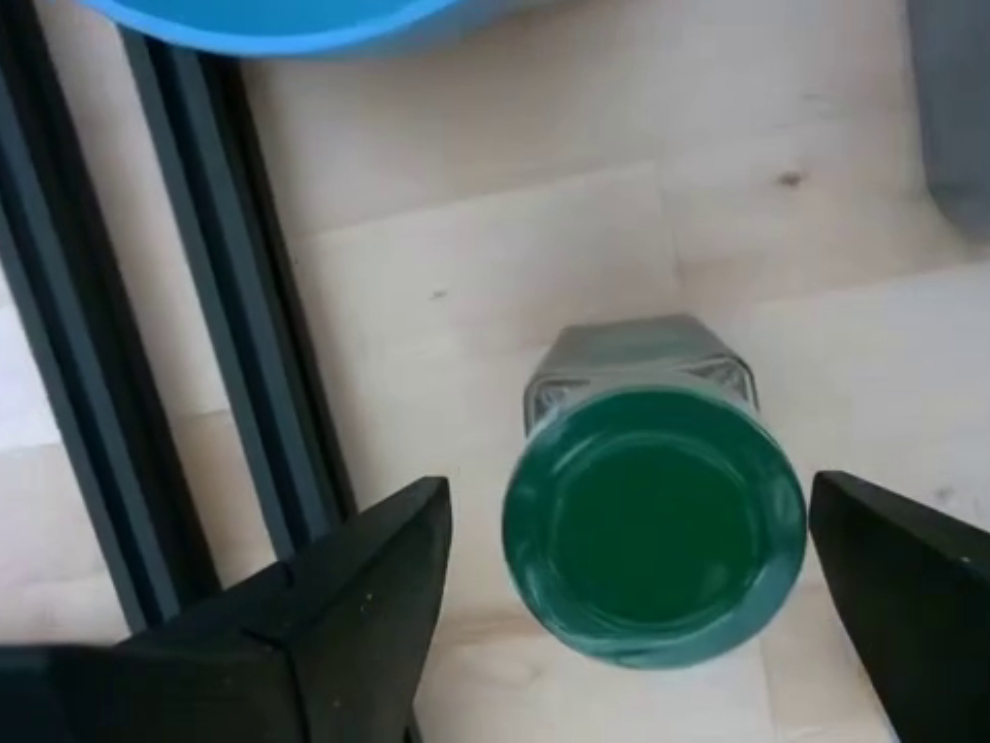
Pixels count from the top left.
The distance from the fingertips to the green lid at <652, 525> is 2.0cm.
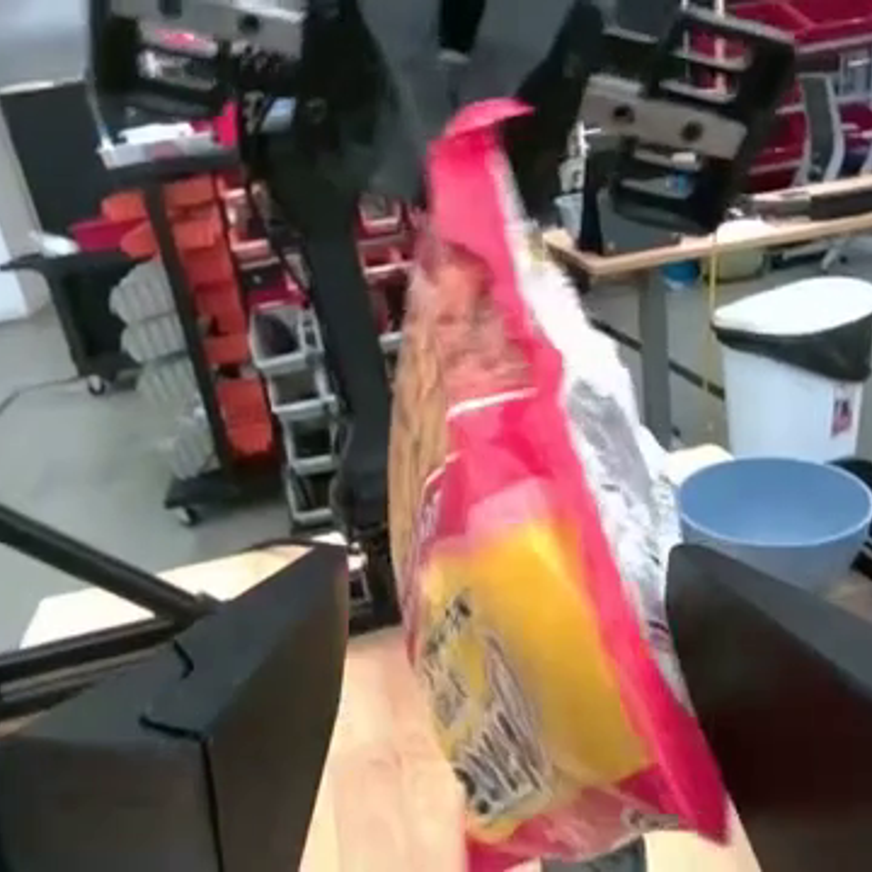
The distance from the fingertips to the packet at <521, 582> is 1.1cm.
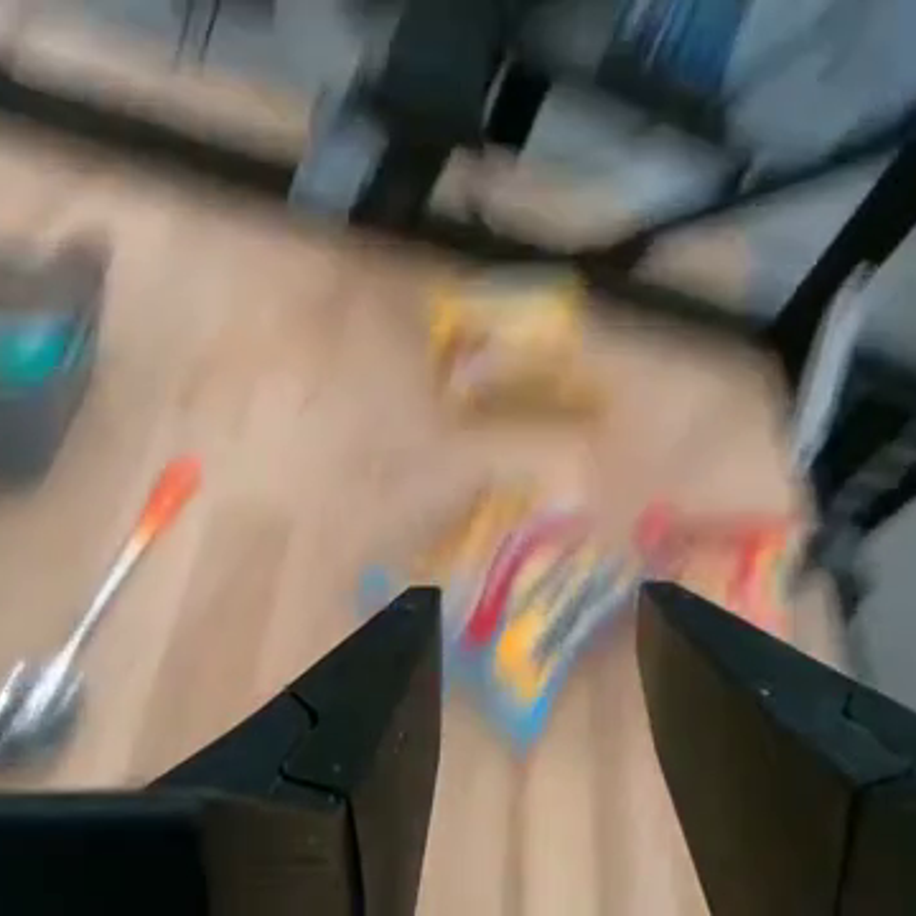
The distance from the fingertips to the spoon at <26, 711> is 32.7cm.
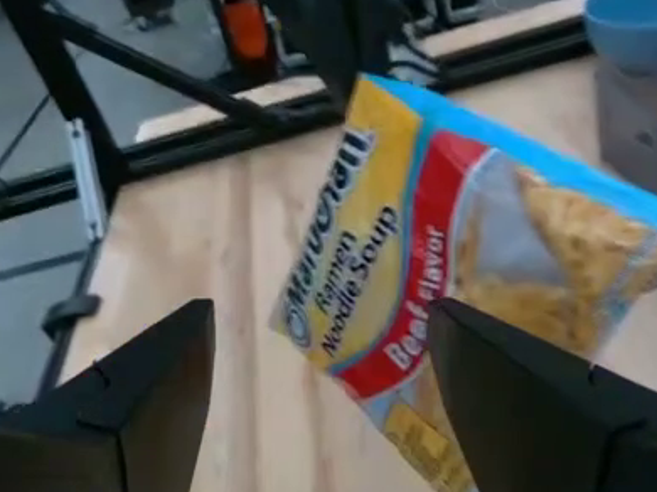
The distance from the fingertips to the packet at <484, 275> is 6.5cm.
